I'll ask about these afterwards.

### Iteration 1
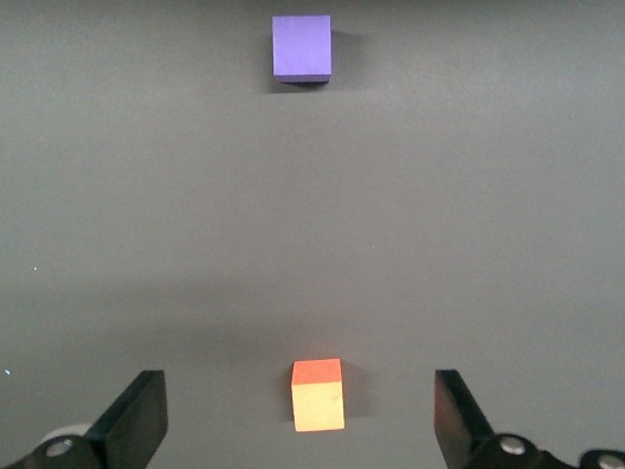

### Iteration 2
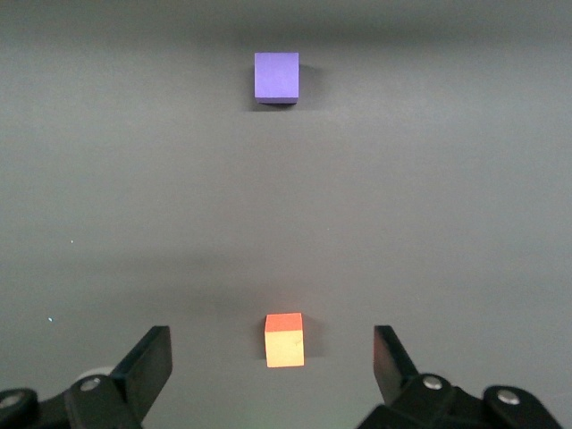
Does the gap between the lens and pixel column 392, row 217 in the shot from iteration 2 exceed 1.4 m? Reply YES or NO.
NO
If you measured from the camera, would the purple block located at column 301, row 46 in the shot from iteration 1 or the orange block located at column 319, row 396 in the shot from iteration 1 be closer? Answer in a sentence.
It's the purple block.
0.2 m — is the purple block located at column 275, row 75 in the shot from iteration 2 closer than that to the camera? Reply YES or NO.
NO
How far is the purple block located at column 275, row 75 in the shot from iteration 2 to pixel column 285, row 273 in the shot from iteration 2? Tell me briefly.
About 0.317 m apart.
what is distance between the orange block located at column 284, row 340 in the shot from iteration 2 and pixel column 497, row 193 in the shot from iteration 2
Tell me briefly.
Roughly 0.426 m.
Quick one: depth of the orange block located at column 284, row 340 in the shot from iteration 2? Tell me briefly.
Roughly 0.555 m.
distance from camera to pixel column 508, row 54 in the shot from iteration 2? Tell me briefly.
Somewhere near 0.533 m.
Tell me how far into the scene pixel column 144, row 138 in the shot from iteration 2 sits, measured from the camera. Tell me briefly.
0.552 m or so.
